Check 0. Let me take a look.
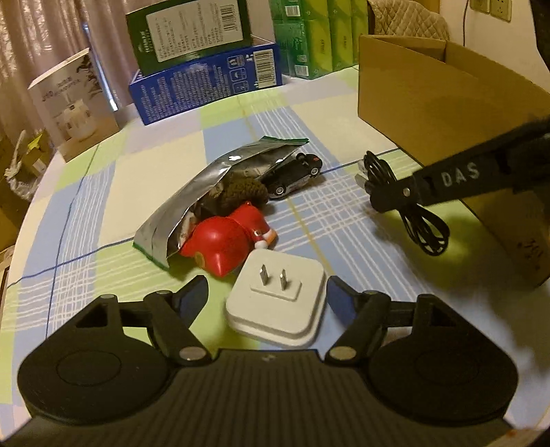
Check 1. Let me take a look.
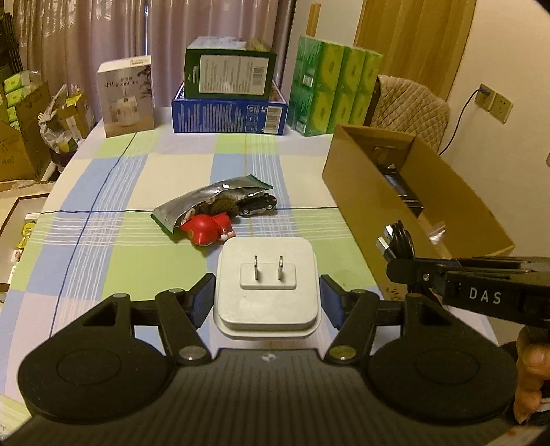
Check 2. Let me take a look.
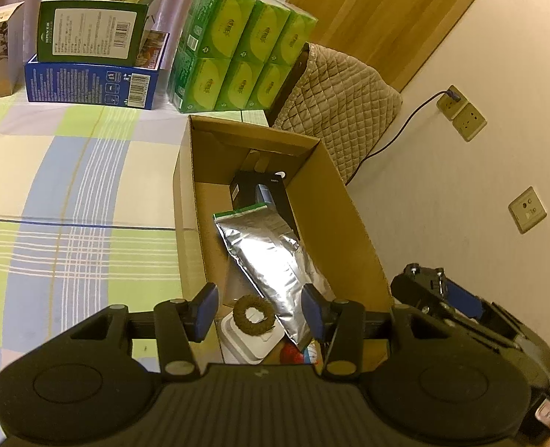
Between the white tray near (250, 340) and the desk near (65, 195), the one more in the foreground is the white tray.
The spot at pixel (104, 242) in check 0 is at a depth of 0.246 m.
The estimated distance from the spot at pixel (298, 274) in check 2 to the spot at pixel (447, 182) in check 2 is 0.619 m.
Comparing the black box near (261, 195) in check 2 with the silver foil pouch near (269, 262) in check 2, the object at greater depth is the black box.
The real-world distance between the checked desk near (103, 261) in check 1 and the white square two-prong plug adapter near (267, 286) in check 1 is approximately 0.311 m.
